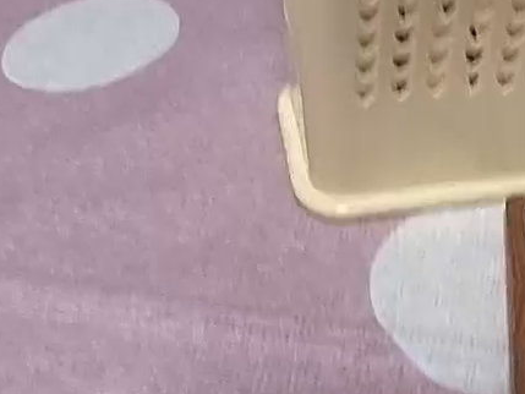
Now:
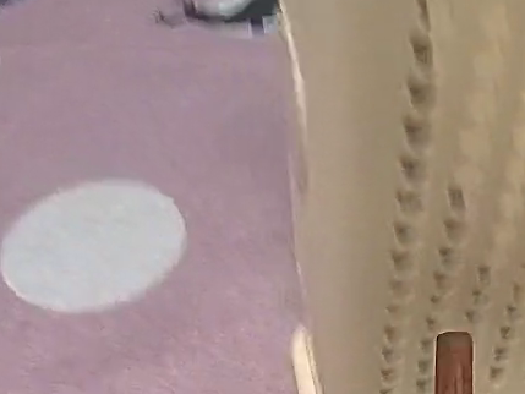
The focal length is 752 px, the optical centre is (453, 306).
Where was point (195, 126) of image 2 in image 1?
out of view
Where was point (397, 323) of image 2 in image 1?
[372, 3]
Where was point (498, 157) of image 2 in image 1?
out of view
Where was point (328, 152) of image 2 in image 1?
out of view
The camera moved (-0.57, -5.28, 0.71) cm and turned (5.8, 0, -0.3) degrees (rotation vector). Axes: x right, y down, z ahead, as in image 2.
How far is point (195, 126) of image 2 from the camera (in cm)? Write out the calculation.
In image 1: out of view, so can't triangulate
Depth by eye: about 30.1 cm
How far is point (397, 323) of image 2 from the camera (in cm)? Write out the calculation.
In image 1: (372, 3)
Lens distortion: too large to triangulate
Depth by eye: about 14.9 cm
